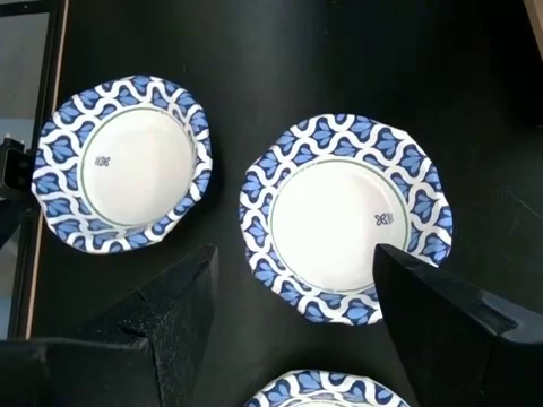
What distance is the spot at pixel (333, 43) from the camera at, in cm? 41.2 cm
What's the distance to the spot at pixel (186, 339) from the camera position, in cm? 7.7 cm
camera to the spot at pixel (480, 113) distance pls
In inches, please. 14.8 in
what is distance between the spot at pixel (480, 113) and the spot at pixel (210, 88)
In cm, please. 28.8 cm
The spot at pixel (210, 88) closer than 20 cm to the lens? no
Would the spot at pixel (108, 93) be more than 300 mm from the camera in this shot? yes
